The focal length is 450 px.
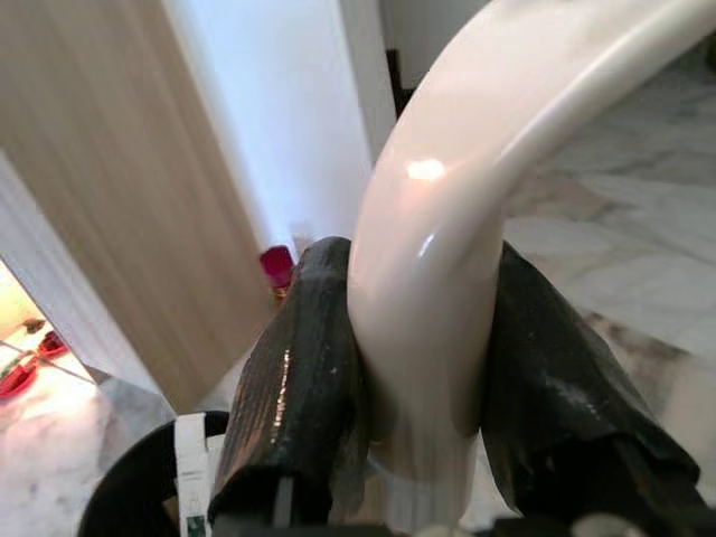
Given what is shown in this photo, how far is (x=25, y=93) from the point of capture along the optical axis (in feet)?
2.700

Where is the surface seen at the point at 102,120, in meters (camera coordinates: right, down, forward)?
(-0.519, -0.282, 0.914)

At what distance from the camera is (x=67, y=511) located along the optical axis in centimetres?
99.7

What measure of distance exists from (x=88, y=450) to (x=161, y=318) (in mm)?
413

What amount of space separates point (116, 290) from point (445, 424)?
104.6 cm

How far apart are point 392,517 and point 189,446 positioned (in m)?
0.804

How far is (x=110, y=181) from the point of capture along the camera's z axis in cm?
93.6

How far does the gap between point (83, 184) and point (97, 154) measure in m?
0.066

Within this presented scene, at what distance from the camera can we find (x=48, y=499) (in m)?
1.037

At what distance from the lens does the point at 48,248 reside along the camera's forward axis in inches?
36.05

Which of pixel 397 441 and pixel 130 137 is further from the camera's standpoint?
pixel 130 137

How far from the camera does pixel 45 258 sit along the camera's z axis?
95.8 cm

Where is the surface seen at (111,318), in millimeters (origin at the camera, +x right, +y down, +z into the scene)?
(-530, 125, 967)

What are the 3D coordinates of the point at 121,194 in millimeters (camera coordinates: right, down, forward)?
(-503, -139, 957)

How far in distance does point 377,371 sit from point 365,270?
15 mm

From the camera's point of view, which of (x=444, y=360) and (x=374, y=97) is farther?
(x=374, y=97)

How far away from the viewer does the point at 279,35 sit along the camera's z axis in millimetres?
903

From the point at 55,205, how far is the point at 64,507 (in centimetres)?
67.6

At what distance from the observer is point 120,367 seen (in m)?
1.149

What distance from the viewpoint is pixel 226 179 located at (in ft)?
3.915

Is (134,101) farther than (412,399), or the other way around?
(134,101)
